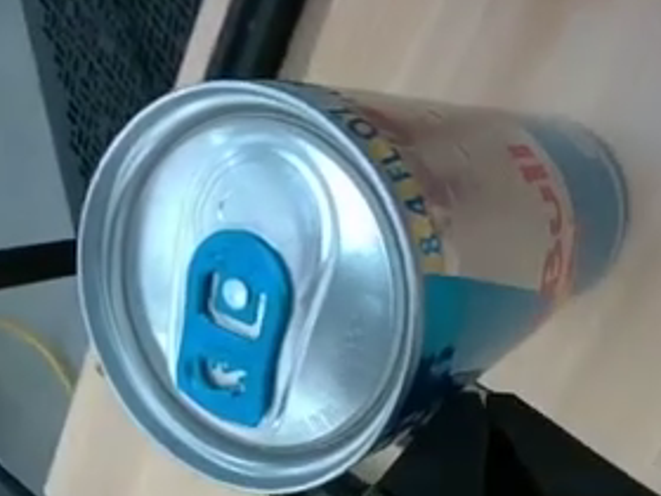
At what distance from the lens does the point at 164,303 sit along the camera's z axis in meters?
0.11

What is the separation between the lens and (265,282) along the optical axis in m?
0.10

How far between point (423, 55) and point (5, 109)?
1.59 metres

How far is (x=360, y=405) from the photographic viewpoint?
0.10m

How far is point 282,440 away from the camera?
0.10 meters

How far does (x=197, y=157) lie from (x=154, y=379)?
0.03 m

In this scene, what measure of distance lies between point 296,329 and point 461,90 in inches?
5.27

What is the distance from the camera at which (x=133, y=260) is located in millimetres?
110

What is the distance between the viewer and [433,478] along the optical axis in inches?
2.96

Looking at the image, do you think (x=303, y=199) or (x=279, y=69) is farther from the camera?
(x=279, y=69)

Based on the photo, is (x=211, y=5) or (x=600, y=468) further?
(x=211, y=5)

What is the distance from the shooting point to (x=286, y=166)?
0.317 feet

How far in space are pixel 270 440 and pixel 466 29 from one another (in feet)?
0.48

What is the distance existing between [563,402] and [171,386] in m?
0.13

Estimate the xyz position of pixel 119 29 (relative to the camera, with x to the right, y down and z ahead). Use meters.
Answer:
(-0.176, -0.183, 0.677)

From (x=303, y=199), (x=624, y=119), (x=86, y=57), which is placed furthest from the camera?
(x=86, y=57)

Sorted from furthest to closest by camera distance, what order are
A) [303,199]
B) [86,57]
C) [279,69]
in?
[86,57] > [279,69] > [303,199]

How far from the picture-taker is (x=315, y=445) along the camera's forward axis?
0.10m

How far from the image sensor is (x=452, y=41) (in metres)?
0.21

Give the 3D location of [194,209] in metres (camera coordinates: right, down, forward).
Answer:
(-0.018, -0.005, 0.104)

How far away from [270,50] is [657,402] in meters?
0.17

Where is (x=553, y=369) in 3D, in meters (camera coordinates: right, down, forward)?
(0.061, 0.033, 0.203)

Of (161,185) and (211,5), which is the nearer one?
(161,185)
